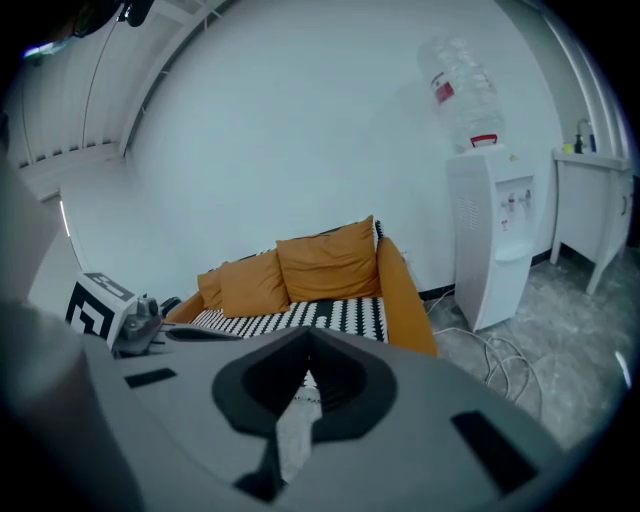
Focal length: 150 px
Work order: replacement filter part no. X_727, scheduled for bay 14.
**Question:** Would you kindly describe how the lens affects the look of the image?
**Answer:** Wide-angle fisheye distortion with dark corners

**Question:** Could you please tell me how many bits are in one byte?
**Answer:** Eight bits

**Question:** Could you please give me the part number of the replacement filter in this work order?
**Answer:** The part number of the replacement filter is X_727.

**Question:** i need the depth for point (191, 240)
**Answer:** 111.8 cm

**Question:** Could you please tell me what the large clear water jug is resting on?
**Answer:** A white water dispenser

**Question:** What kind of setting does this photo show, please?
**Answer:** An indoor room with white walls

